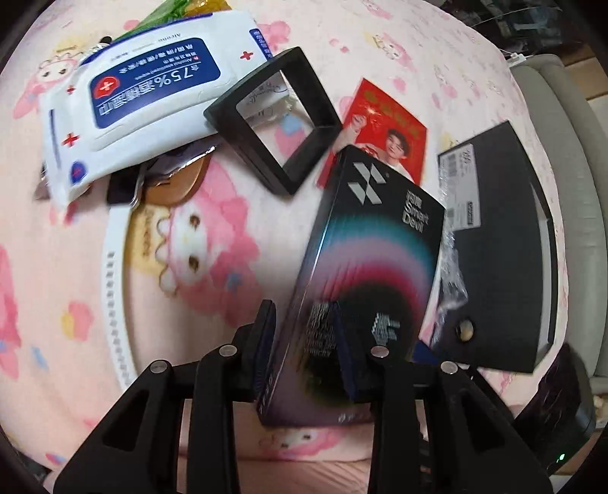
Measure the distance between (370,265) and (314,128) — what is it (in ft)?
0.329

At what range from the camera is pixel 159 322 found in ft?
0.335

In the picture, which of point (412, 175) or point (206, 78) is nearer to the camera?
point (206, 78)

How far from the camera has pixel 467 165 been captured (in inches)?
7.70

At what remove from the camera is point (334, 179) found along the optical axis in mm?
139

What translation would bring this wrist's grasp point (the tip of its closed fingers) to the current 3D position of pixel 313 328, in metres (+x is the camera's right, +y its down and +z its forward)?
(0.006, 0.010, -0.007)

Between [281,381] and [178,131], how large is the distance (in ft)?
0.473

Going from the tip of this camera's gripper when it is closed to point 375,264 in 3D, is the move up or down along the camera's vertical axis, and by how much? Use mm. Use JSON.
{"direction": "up", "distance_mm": 24}

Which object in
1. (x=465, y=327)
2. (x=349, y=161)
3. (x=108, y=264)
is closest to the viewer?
(x=108, y=264)

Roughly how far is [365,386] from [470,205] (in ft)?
0.692

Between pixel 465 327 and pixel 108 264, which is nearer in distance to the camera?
pixel 108 264

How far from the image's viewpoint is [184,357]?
10.6 cm

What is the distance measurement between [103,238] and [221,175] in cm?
7.8

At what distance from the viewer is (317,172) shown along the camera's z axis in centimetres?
14.8

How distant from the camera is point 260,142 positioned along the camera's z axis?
0.107 meters

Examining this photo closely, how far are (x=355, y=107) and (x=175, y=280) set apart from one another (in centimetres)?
18.3

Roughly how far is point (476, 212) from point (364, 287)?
0.152m

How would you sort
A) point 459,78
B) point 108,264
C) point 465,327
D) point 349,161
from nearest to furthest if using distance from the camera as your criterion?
point 108,264 < point 349,161 < point 465,327 < point 459,78

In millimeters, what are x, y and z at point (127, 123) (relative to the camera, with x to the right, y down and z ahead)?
(-86, -61, 78)

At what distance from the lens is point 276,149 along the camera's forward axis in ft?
0.454

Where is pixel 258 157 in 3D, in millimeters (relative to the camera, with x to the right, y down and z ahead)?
(-22, -46, 111)

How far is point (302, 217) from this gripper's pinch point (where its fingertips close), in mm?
54

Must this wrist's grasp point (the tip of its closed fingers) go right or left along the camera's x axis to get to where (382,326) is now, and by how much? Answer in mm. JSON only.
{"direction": "right", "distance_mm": 53}

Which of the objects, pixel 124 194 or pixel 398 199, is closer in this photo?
pixel 124 194

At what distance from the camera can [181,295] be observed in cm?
10.9

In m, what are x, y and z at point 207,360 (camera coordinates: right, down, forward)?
(-0.034, 0.040, 0.071)

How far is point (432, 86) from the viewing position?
24.6cm
